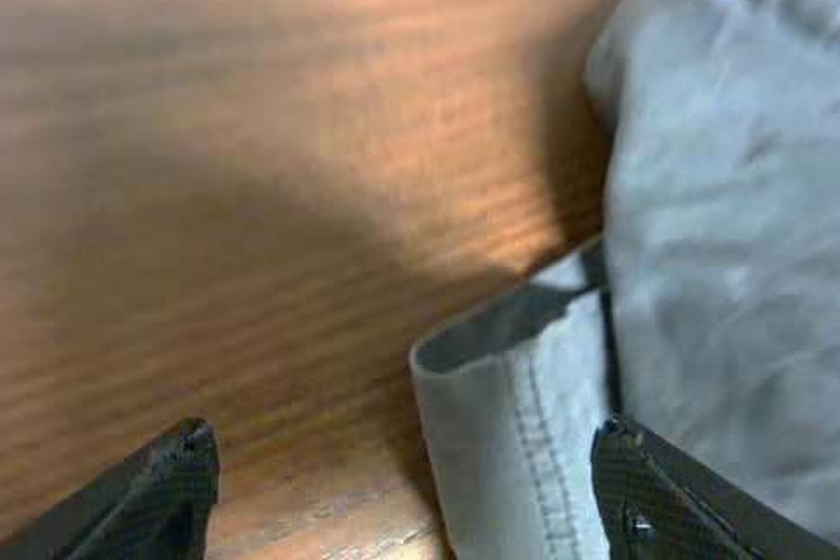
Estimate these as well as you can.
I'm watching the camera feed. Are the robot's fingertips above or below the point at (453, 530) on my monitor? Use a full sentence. The robot's fingertips appear above the point at (453, 530) in the image.
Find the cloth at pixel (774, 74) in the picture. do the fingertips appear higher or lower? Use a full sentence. In the picture, the fingertips appear lower than the cloth at pixel (774, 74).
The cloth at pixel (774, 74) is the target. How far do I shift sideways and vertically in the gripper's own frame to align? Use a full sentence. In the gripper frame, pointing the fingers straight at the cloth at pixel (774, 74) calls for a shift of 3.6 in right and 1.9 in up.
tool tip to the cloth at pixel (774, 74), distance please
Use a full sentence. The distance separating the cloth at pixel (774, 74) from the fingertips is 5.0 in.
